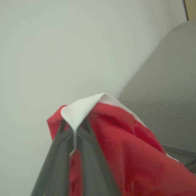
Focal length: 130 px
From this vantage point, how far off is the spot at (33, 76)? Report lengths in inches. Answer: The camera is 16.5 in from the spot at (33, 76).
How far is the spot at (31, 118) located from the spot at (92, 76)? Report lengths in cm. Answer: ~32.1 cm
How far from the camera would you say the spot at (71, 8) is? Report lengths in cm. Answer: 50.8 cm or so.
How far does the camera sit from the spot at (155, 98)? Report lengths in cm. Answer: Close to 53.4 cm.
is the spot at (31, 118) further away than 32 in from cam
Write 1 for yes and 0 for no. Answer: 0
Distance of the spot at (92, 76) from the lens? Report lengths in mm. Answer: The camera is 613 mm from the spot at (92, 76).
